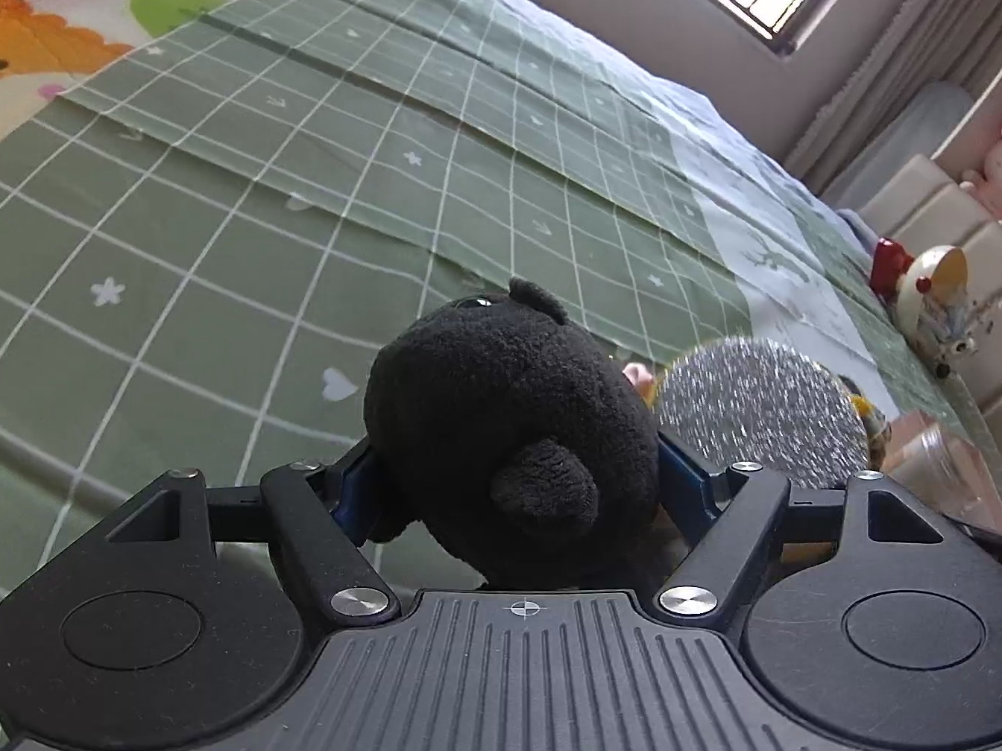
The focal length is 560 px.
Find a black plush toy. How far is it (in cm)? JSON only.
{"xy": [514, 417], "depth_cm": 10.4}
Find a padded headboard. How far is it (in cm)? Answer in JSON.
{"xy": [969, 238], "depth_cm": 104.4}
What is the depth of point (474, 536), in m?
0.10
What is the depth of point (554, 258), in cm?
36.9
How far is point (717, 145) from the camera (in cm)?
94.9
